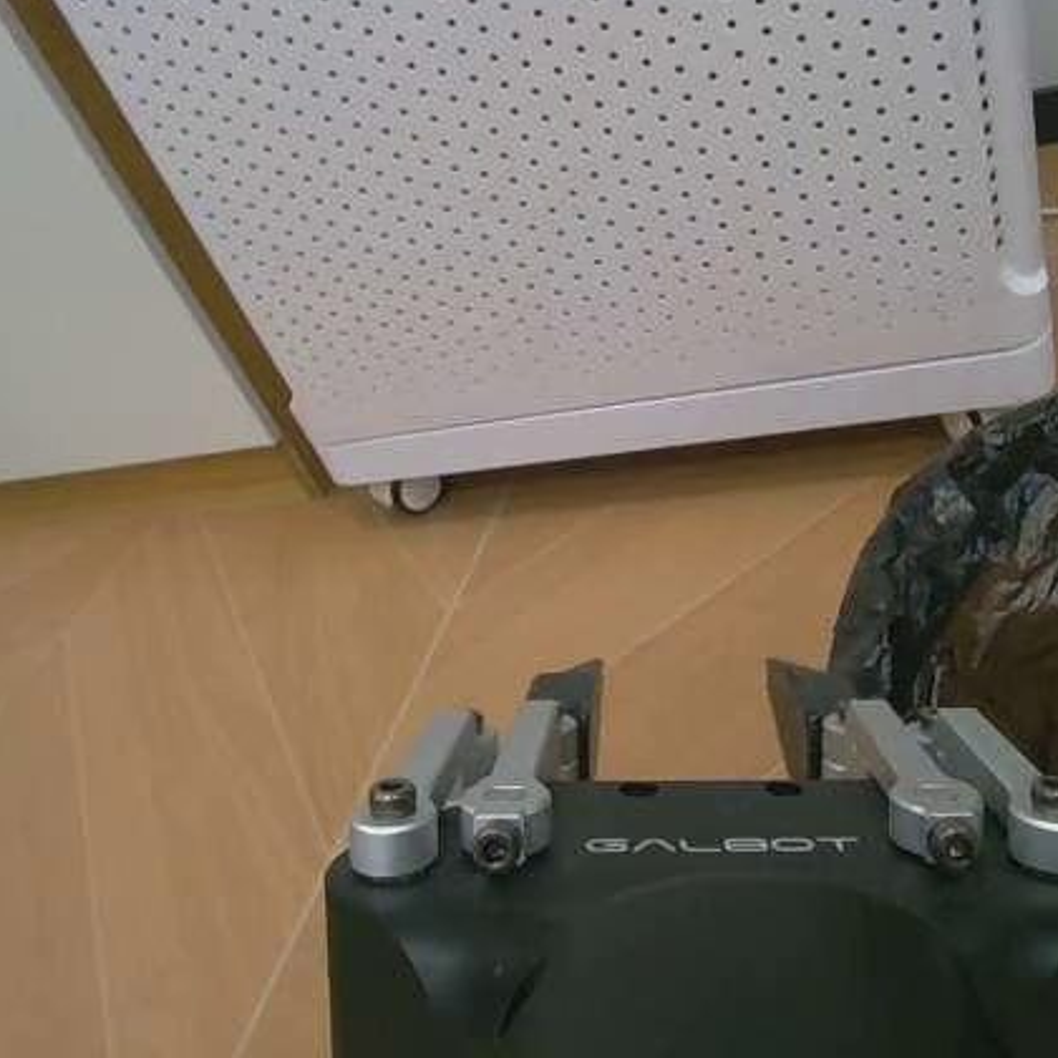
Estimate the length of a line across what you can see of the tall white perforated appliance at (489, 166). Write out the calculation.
Physical size: about 58.2 cm
Edges: (159, 166), (1034, 166)
Size in pixels = 1034 - 159 = 875 px
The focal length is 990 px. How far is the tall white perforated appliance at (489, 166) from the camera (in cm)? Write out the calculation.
Depth = focal length * physical size / size in pixels = 990 * 58.2 / 875 = 65.8 cm
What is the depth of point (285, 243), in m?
0.714
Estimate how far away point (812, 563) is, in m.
0.671
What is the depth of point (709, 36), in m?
0.552
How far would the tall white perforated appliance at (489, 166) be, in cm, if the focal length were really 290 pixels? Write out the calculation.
Depth = focal length * physical size / size in pixels = 290 * 58.2 / 875 = 19.3 cm
